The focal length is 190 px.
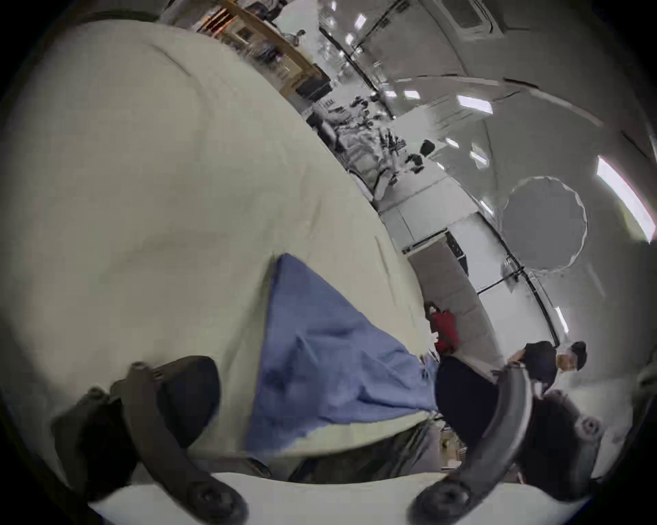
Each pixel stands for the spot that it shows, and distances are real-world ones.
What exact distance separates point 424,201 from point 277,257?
141.95 inches

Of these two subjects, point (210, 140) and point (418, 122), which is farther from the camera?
point (418, 122)

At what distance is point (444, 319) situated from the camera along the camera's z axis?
36.81 inches

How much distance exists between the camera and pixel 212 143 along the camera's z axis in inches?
6.73

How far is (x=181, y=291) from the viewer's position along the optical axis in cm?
9.8

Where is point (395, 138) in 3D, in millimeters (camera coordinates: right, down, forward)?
(833, -1560, 2019)

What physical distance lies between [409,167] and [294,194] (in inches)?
100.97

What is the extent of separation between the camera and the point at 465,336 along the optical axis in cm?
87.4

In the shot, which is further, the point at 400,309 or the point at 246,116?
the point at 400,309

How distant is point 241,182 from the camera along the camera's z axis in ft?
0.629

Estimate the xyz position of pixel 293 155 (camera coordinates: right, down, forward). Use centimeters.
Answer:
(-7.4, -22.4, 36.1)

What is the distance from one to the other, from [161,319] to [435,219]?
3.394 metres

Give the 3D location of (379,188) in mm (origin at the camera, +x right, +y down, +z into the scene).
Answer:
(749, -1088, 2648)

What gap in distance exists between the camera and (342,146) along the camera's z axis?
4.323m

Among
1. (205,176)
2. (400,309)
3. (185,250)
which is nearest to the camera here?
(185,250)

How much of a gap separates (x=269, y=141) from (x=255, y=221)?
0.699 feet

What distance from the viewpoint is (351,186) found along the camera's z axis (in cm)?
79.0

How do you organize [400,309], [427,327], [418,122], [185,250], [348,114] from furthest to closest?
1. [418,122]
2. [348,114]
3. [427,327]
4. [400,309]
5. [185,250]

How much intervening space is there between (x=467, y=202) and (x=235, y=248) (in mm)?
3496

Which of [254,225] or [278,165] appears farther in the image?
[278,165]

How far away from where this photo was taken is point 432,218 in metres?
2.876

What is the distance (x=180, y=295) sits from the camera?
96mm
